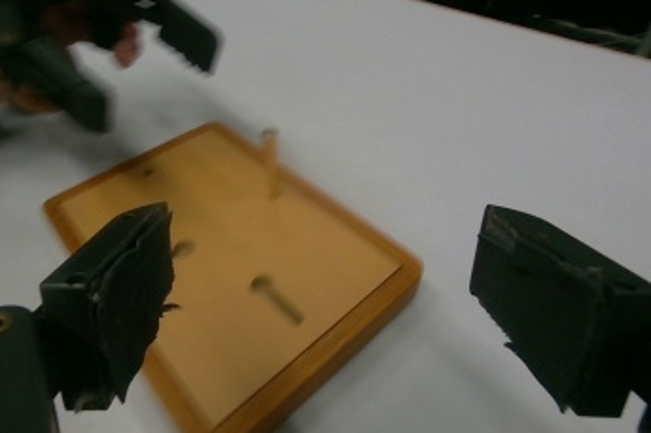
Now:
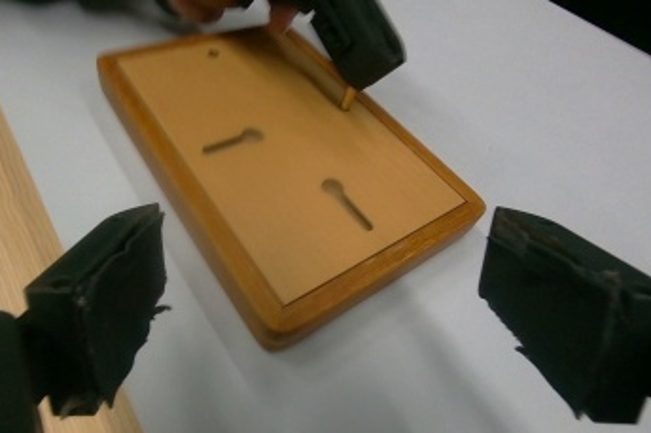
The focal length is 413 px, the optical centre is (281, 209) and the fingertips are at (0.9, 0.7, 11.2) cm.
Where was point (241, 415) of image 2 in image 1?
out of view
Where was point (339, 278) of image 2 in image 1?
[268, 385]
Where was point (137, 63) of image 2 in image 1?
[77, 200]
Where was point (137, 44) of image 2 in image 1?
[78, 182]
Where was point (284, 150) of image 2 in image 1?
[214, 256]
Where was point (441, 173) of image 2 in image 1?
[375, 238]
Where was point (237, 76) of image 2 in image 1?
[169, 190]
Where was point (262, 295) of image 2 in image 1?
[189, 421]
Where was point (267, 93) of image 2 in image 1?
[198, 200]
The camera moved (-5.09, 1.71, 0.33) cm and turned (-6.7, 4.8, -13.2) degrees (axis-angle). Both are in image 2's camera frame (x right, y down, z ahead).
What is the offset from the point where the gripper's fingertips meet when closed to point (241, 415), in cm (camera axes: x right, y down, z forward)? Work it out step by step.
In image 1: out of view, so can't triangulate
Depth ≈ 13.7 cm
Right of the camera = (x - centre x) · depth / focal length = (241 - 281) · 13.7 / 413 = -1.3 cm
Down from the camera = (y - centre y) · depth / focal length = (415 - 209) · 13.7 / 413 = 6.8 cm
Offset = (right, down, depth) - fingertips = (-1.3, 6.8, 13.7) - (0.9, 0.7, 11.2) = (-2.2, 6.1, 2.5) cm
Between the fingers? no
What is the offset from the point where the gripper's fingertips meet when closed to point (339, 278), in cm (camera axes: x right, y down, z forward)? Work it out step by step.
In image 1: (268, 385)
Lens distortion: small
With the camera's turn undone = (268, 385) rotated by (6.7, -4.8, 13.2) degrees = (201, 321)
Disparity in x = 201 - 339 = -138 px
Pixels from centre = 201 - 281 = -80 px
Depth = (focal length · move right - pixels from centre · move ahead) / disparity = (413 · (-5.09) - (-80) · 0.33) / (-138) = (-2102.17 - (-26.4)) / (-138) = -2075.77 / (-138) = 15.0 cm
Right of the camera = (x - centre x) · depth / focal length = (339 - 281) · 15.0 / 413 = 2.1 cm
Down from the camera = (y - centre y) · depth / focal length = (278 - 209) · 15.0 / 413 = 2.5 cm
Offset = (right, down, depth) - fingertips = (2.1, 2.5, 15.0) - (0.9, 0.7, 11.2) = (1.2, 1.8, 3.8) cm
Between the fingers? no
